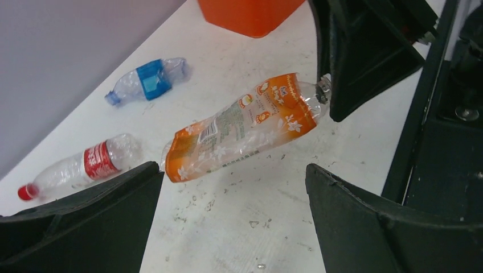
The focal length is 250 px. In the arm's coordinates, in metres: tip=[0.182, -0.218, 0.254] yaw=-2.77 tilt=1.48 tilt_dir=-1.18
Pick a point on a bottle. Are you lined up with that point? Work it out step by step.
Bottle: at (113, 156)
Going straight down, the gripper lands at: (271, 246)
Gap right in the image ~ -0.279 m
Gap up in the image ~ 0.155 m
Image right, in the arm's axes = (cos(yaw), sin(yaw)) = (cos(-2.77), sin(-2.77)) = (-0.932, -0.363)
Image up, in the arm's axes = (-sin(yaw), cos(yaw)) = (0.363, -0.932)
Move = gap right * image right + gap up * image up = -0.279 * (-0.932, -0.363) + 0.155 * (0.363, -0.932) = (0.316, -0.043) m
New position = tip + move = (0.182, -0.218) + (0.316, -0.043) = (0.498, -0.261) m
Distance to move = sqrt(0.316**2 + (-0.043)**2) = 0.319 m
Lined up (within 0.02 m)? 0.319 >= 0.02, so no
